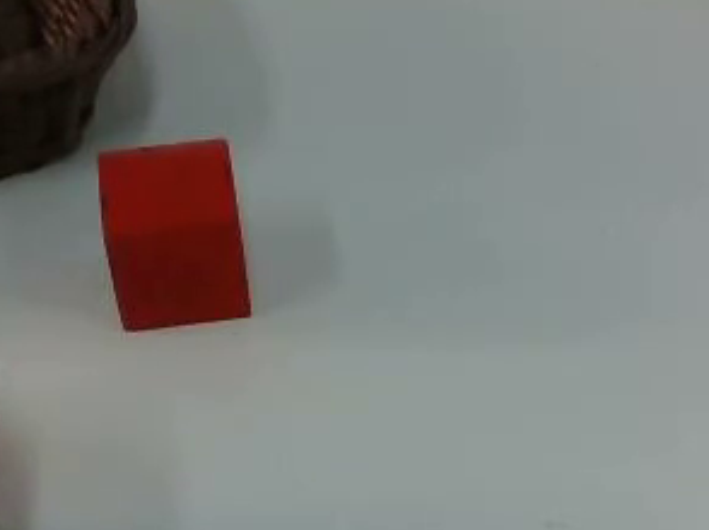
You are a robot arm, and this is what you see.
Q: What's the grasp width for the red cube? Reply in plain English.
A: My estimate is 4.7 centimetres.
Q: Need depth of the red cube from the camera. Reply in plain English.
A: 53.3 centimetres, roughly.
